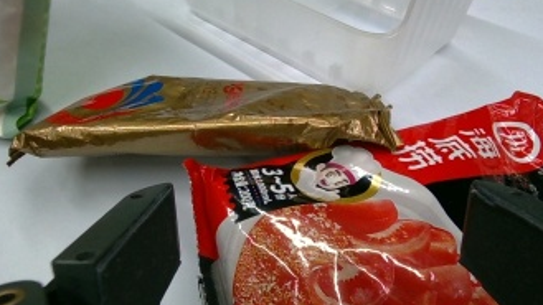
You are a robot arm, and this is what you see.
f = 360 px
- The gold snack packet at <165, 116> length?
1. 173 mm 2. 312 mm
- 1. 173 mm
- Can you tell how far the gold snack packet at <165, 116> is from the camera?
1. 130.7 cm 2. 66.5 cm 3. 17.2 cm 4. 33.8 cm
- 3. 17.2 cm
